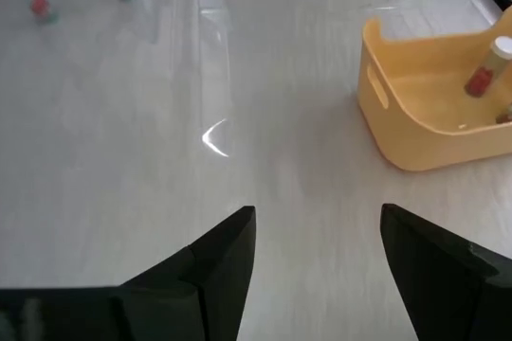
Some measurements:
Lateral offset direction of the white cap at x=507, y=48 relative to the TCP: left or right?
right
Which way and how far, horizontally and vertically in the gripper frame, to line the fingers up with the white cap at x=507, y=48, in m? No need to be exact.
right 0.19, then up 0.06
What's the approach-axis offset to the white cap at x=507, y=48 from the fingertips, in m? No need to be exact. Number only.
0.22
